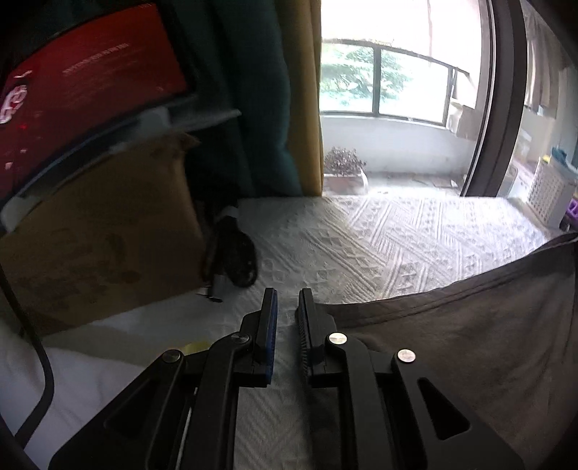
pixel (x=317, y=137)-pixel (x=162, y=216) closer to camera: pixel (x=162, y=216)
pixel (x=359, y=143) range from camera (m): 1.584
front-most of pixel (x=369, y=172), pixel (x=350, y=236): pixel (x=350, y=236)
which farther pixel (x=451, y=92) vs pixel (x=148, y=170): pixel (x=451, y=92)
